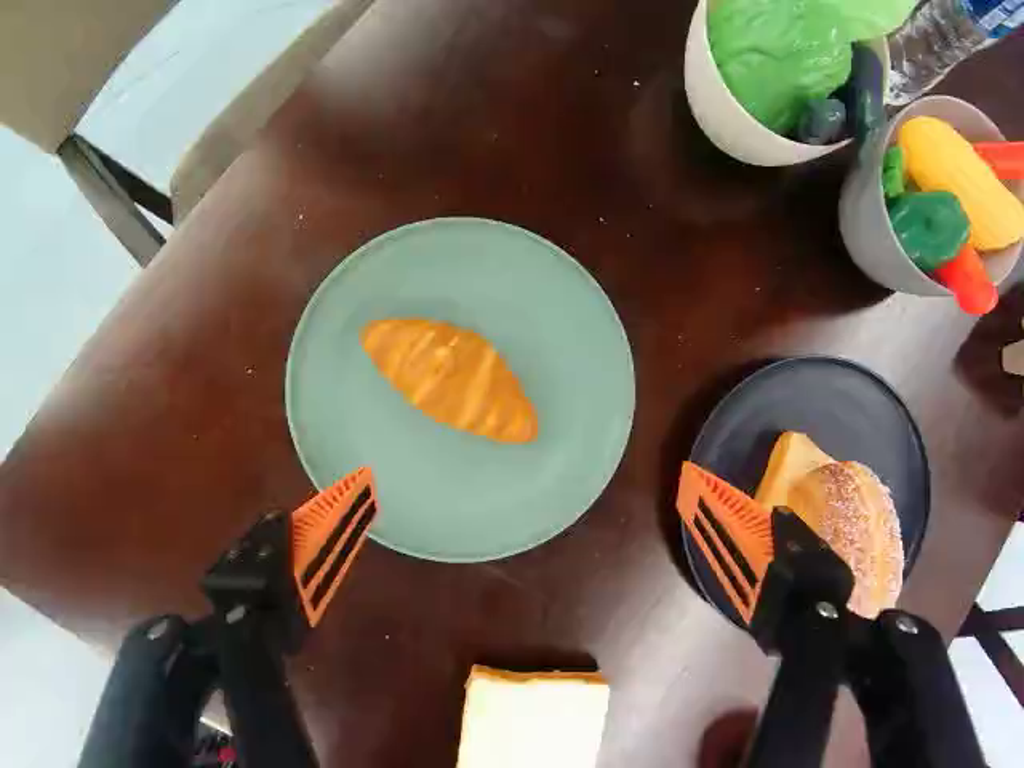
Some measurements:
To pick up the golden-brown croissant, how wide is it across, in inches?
2.6 inches, roughly.

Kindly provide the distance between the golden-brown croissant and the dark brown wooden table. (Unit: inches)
Around 7.7 inches.

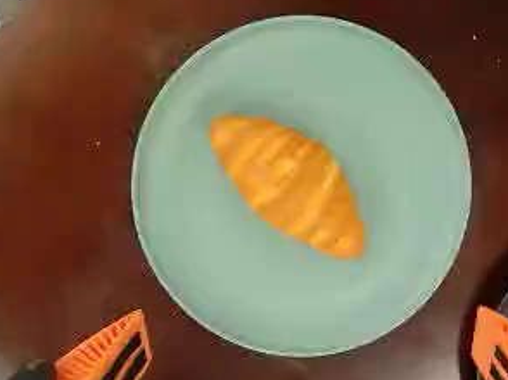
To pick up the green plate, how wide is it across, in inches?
10.3 inches, roughly.

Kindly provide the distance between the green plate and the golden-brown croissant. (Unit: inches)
Around 4.8 inches.

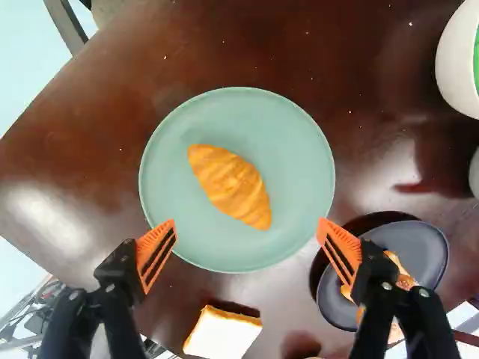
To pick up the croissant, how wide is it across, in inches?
2.6 inches, roughly.

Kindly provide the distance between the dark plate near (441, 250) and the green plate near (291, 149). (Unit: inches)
Around 13.8 inches.

